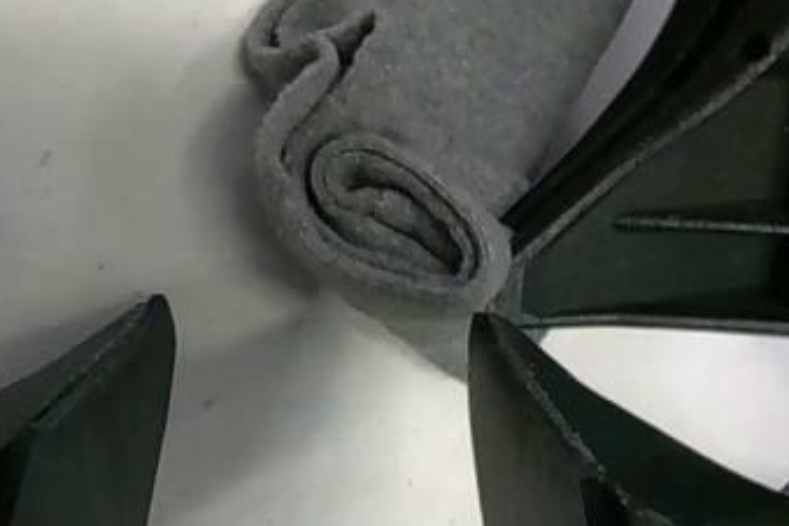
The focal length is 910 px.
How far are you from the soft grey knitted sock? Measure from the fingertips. Around 2.7 inches
